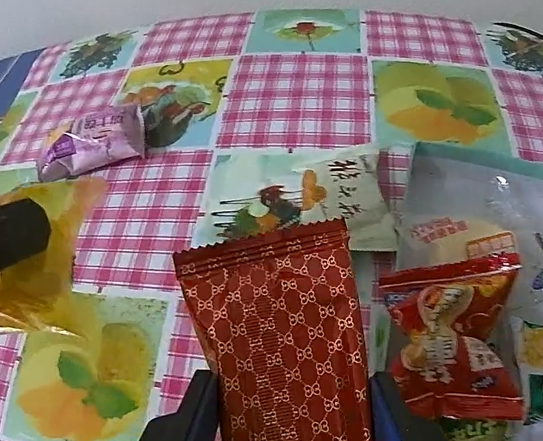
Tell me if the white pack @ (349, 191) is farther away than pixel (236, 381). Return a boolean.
true
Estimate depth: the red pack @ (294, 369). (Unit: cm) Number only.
11.7
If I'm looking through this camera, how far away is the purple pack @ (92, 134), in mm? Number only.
317
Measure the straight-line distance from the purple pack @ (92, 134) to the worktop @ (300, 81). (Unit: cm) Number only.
18.2
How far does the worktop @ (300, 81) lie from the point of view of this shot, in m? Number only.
0.361
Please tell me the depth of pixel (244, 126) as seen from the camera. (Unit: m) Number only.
0.341
